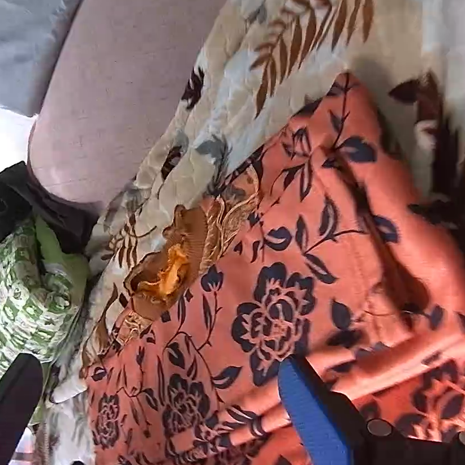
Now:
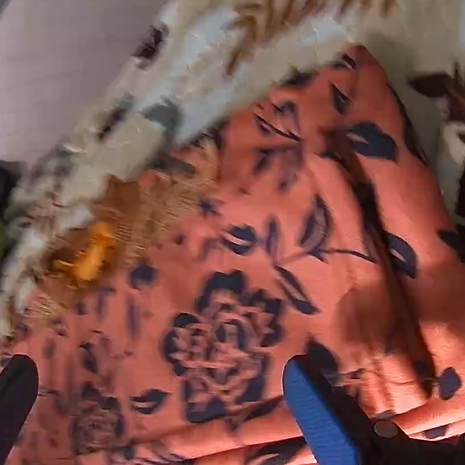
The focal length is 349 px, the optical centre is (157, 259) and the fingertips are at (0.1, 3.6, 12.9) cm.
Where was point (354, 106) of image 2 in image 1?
[344, 125]
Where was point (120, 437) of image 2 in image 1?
[204, 413]
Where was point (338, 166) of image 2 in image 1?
[337, 172]
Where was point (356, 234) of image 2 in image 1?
[355, 218]
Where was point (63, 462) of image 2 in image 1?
[157, 447]
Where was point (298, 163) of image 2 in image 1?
[311, 175]
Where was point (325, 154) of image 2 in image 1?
[328, 165]
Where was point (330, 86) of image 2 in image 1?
[328, 111]
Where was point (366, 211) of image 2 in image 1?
[359, 201]
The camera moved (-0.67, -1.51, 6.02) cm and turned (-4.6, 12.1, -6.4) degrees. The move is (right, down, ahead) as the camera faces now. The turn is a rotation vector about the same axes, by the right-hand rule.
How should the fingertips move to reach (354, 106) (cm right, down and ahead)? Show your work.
Same point in image 1: (344, 125)
Lens distortion: noticeable, but triangulation still works here
Without the rotation = (344, 125) rotated by (4.6, -12.1, 6.4) degrees = (276, 122)
Parallax in x = 276 - 354 = -78 px
Pixels from centre = 276 - 157 = 119 px
Depth = (focal length · move right - pixels from centre · move ahead) / parallax = (349 · (-0.67) - 119 · 6.02) / (-78) = (-233.83 - 716.38) / (-78) = -950.21 / (-78) = 12.2 cm
Right of the camera ≈ 8.5 cm
Down from the camera ≈ -6.6 cm
Offset = (right, down, depth) - fingertips = (8.5, -6.6, 12.2) - (0.1, 3.6, 12.9) = (8.4, -10.2, -0.7) cm
If I closed now, would that point be between the fingertips? no
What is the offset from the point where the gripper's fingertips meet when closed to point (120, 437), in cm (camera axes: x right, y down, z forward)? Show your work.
Same point in image 1: (204, 413)
Lens distortion: too large to triangulate
Depth ≈ 20.3 cm
Right of the camera ≈ -2.4 cm
Down from the camera ≈ 11.5 cm
Offset = (right, down, depth) - fingertips = (-2.4, 11.5, 20.3) - (0.1, 3.6, 12.9) = (-2.5, 7.9, 7.4) cm
If I closed now, would that point be between the fingertips? no
